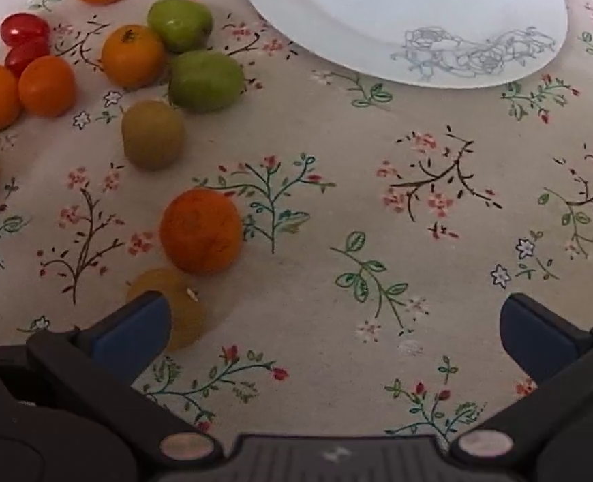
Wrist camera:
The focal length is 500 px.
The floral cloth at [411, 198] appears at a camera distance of 0.215 m.
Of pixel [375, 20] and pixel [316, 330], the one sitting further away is pixel [375, 20].
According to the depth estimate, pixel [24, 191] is 0.207 m from the camera.
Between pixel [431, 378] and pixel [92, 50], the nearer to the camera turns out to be pixel [431, 378].
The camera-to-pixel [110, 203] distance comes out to 0.208 m.
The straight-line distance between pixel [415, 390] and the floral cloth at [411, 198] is 0.082 m.
